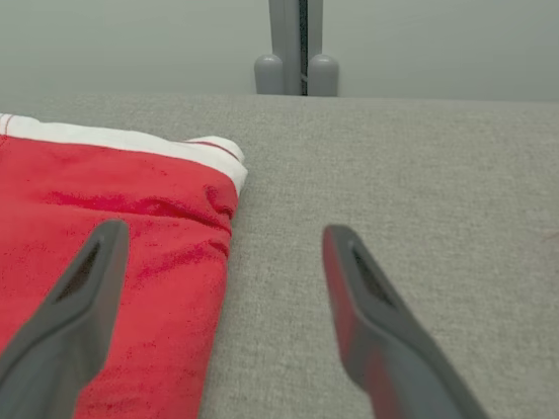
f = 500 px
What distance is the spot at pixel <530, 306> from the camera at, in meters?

0.230 meters.

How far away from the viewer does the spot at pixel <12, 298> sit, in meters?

0.198 meters.

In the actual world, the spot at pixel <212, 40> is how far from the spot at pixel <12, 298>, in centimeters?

50.7 centimeters.

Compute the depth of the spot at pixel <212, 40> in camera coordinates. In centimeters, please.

63.5 centimeters.

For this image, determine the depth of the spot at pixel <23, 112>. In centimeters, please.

38.6 centimeters.

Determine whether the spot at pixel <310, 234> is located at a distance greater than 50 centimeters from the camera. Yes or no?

No.

